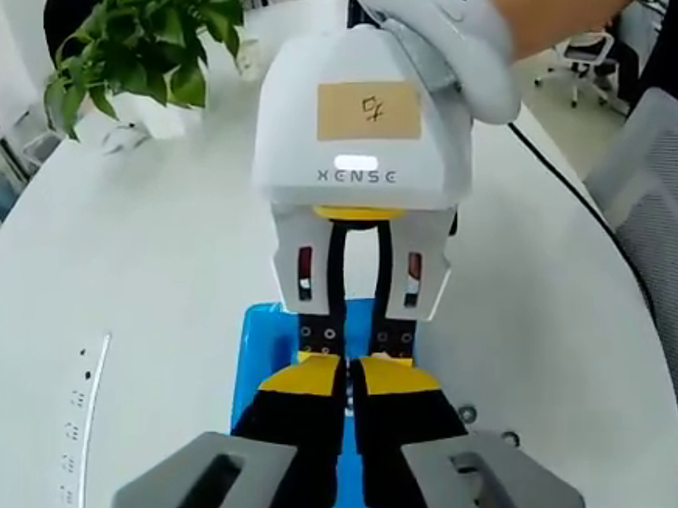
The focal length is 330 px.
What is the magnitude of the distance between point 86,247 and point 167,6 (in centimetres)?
36.7

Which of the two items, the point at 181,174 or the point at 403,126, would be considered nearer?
the point at 403,126

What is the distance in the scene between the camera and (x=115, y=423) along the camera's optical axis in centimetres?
23.8

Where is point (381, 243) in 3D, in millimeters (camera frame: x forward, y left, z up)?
(156, -20, 5)

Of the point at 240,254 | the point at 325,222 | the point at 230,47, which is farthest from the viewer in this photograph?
the point at 230,47

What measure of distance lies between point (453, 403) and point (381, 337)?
0.119 m

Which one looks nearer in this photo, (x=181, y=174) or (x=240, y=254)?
(x=240, y=254)

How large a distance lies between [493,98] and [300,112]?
0.051 m

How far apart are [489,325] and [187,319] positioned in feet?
0.927

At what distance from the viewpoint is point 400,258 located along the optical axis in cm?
15.0

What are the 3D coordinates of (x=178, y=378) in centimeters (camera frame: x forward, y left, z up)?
(26.7, 14.9, -12.1)

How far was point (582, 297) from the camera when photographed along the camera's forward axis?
247 mm

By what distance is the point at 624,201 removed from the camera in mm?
284

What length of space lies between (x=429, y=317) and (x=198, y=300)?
0.248 meters

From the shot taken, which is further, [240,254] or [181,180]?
[181,180]

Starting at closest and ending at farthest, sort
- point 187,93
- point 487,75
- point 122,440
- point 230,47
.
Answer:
point 487,75 → point 122,440 → point 187,93 → point 230,47

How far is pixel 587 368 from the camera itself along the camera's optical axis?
210 millimetres

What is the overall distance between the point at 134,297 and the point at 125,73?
1.022ft

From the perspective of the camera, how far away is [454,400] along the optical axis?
0.744 ft

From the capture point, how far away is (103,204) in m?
0.448

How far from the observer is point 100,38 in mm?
291

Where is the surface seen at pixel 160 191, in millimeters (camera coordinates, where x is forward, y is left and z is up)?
(435, 268, 85)

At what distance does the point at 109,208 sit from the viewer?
435mm
